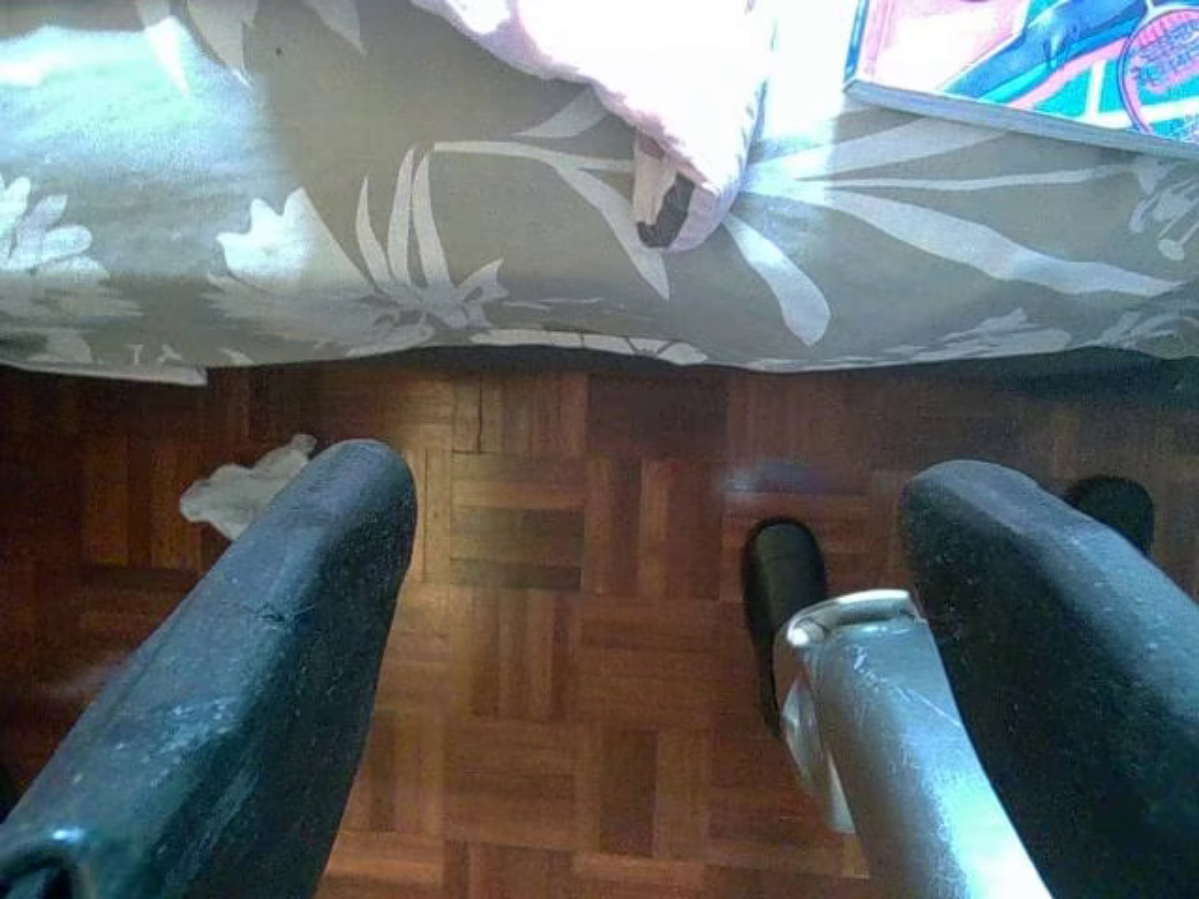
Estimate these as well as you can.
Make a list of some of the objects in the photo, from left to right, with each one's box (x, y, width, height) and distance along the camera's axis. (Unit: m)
grey floral bedsheet: [0, 0, 1199, 382], 0.273 m
white cloth: [180, 435, 137, 104], 0.712 m
pink cloth: [414, 0, 362, 249], 0.207 m
black shoe: [742, 519, 86, 219], 0.645 m
colorful book: [847, 0, 352, 159], 0.220 m
black shoe: [1062, 476, 92, 78], 0.642 m

